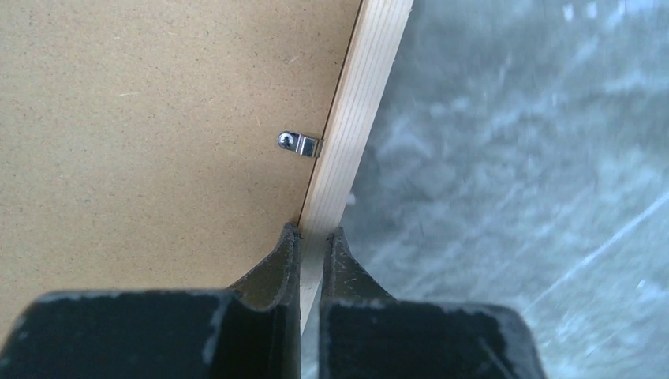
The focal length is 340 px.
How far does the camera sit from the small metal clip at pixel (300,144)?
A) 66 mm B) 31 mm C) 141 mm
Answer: C)
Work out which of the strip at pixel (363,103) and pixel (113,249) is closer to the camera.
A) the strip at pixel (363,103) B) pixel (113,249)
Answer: A)
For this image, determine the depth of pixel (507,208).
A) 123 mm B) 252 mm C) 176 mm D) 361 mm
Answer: C)
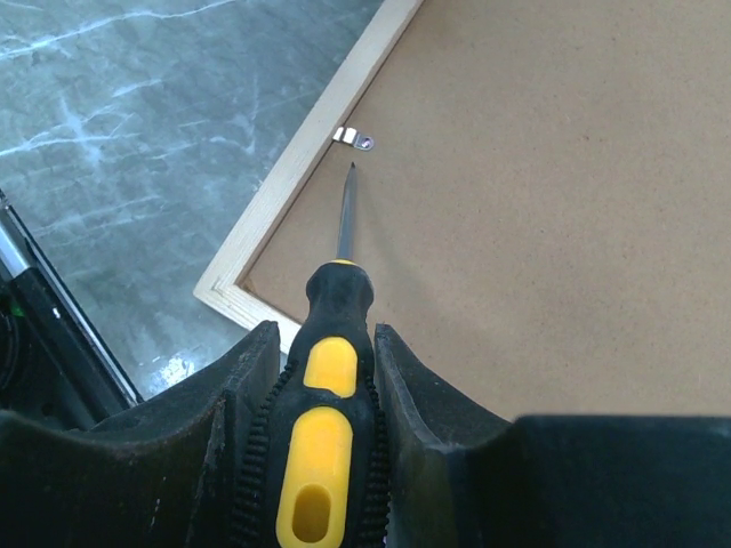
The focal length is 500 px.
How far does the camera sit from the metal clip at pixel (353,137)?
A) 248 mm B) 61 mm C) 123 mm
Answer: A)
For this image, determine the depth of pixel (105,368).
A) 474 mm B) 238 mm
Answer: B)
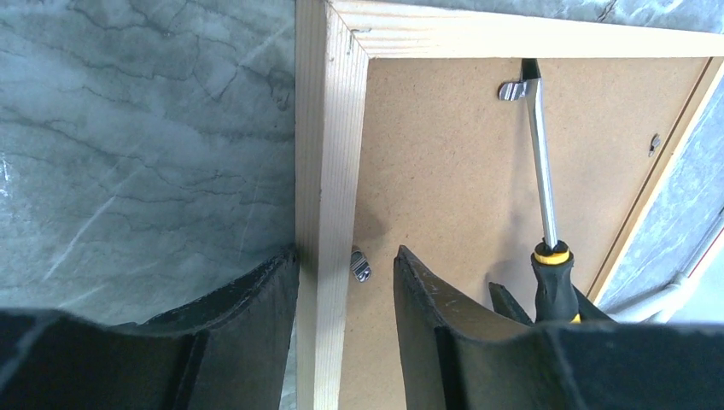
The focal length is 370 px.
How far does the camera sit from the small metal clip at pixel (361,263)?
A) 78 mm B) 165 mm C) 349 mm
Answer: B)
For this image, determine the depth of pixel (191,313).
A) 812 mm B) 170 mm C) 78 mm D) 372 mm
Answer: C)
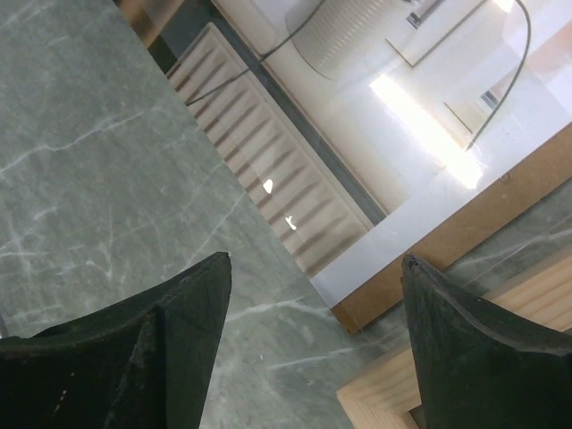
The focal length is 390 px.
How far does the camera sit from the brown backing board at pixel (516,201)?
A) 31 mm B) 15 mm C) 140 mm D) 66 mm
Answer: C)
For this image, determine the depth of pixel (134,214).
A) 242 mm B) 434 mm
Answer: A)
